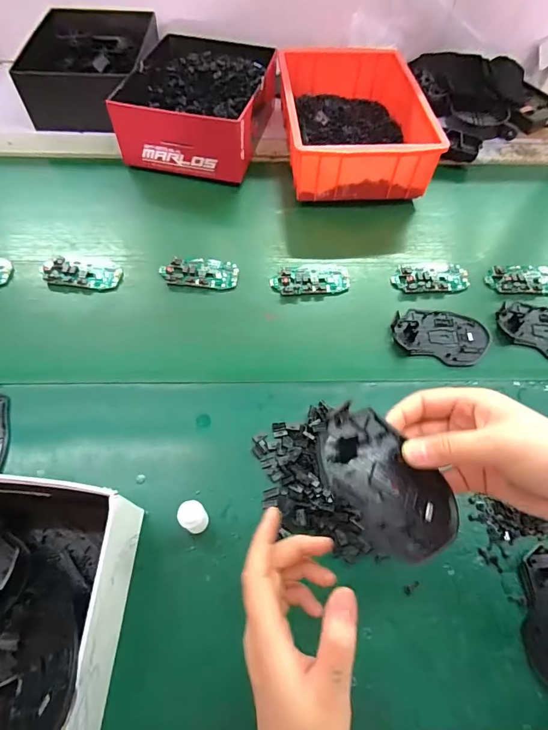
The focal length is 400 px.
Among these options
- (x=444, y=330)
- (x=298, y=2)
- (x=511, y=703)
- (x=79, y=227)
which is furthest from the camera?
(x=298, y=2)

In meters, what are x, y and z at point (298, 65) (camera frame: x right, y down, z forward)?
(0.040, -0.497, 0.666)

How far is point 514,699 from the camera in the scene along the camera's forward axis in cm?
31.5

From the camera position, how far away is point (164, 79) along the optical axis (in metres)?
0.635

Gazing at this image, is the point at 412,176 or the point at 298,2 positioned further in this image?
the point at 298,2

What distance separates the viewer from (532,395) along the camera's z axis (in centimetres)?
44.5

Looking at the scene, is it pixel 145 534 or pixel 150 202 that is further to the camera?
pixel 150 202

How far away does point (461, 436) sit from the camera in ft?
0.833

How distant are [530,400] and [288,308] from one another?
0.295 metres

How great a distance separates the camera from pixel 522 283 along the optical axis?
0.522m

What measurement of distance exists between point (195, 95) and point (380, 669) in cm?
77.9

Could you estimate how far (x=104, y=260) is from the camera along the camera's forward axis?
52.5 cm

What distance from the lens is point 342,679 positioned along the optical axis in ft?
0.746

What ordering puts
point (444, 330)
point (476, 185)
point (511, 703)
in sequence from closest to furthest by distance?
point (511, 703)
point (444, 330)
point (476, 185)

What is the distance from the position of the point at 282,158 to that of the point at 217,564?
58.3 centimetres

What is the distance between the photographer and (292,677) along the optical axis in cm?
23.4

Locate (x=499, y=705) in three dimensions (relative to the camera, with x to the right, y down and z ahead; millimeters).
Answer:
(176, 266, 313)

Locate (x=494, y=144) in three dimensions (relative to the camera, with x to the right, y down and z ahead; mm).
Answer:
(373, -372, 677)

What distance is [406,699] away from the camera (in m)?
0.319

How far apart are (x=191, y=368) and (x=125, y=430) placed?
12.7cm

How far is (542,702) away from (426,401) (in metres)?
0.259

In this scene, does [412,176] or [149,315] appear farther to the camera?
[412,176]

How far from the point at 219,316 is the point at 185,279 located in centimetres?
6.3
